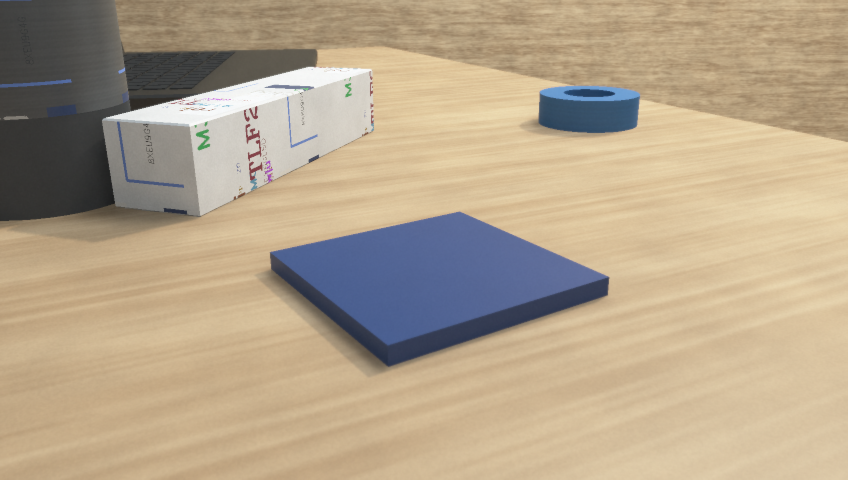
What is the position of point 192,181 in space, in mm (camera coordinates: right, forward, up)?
(-91, 288, 23)

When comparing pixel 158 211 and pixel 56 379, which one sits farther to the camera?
pixel 158 211

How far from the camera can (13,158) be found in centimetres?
28.3

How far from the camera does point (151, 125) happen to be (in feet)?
0.937

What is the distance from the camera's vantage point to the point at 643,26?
2405 millimetres

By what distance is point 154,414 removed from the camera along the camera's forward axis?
0.162 meters

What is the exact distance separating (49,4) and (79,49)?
1.9cm

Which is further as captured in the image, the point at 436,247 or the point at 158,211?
the point at 158,211

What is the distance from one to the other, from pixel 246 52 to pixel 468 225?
0.590 metres

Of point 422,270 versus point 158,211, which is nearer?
point 422,270

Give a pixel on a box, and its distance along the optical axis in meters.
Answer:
(234, 138), 0.309 meters

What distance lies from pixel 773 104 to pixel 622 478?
8.641ft

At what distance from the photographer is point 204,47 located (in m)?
2.532

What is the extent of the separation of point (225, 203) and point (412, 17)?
2262 mm

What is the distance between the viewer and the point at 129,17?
2.515 metres

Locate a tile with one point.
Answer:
(433, 283)

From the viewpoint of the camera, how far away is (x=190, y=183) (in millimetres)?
288

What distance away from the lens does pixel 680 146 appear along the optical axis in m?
0.405

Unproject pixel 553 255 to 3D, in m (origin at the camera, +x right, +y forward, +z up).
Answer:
(0.042, 0.235, -0.005)
